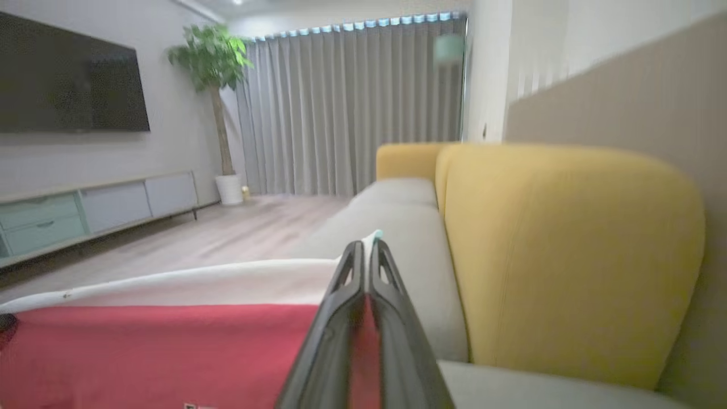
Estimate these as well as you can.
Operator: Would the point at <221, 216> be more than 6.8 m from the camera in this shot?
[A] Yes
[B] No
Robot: [B]
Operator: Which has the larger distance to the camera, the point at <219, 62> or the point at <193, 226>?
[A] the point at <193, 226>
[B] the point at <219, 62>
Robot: [B]
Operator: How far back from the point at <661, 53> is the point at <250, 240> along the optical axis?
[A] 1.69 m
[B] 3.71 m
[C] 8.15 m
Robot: [A]
